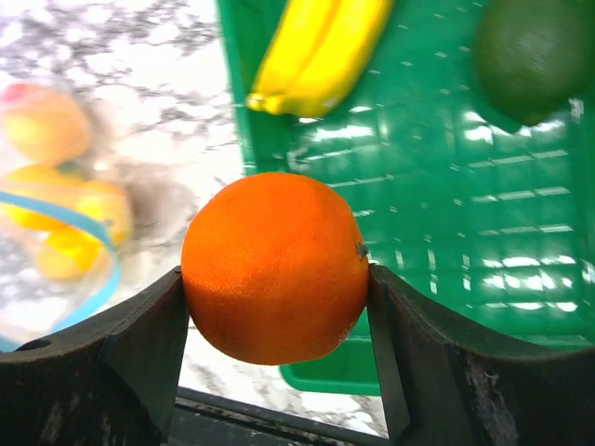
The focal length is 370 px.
Q: Please determine how far apart the point at (376, 157) and the point at (401, 259) are.
(a) 1.7 in
(b) 0.9 in
(c) 3.4 in
(d) 0.4 in
A: (c) 3.4 in
Q: Is the point at (187, 361) or the point at (376, 157) the nearer one?
(a) the point at (376, 157)
(b) the point at (187, 361)
A: (b) the point at (187, 361)
Q: Which one's further back, the point at (180, 276) or the point at (538, 319)?
(a) the point at (538, 319)
(b) the point at (180, 276)
A: (a) the point at (538, 319)
Q: How distant is the point at (538, 319) from the point at (187, 361)?
(a) 5.0 in
(b) 10.5 in
(c) 2.4 in
(d) 22.0 in
A: (b) 10.5 in
Q: The point at (435, 362) is less than 4 in from camera, true?
(a) Yes
(b) No
A: (a) Yes
